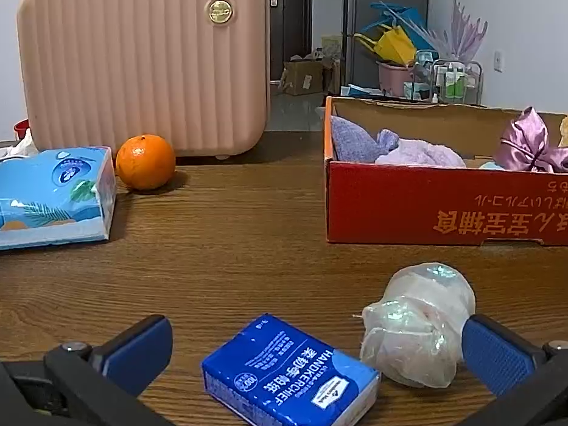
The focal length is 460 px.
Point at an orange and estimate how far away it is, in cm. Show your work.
Position in the image: (146, 158)
Edges: (145, 134), (145, 190)
Span in pixels = 190 - 134 = 56 px
Actual span ≈ 5.8 cm
Distance = focal length * actual span / span in pixels = 460 * 5.8 / 56 = 47.6 cm
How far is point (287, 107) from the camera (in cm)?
382.1
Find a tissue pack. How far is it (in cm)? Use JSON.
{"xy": [291, 386], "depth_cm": 20.3}
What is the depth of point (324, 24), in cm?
457.8
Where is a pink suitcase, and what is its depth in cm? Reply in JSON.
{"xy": [156, 42], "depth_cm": 45.5}
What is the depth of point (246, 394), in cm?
19.9
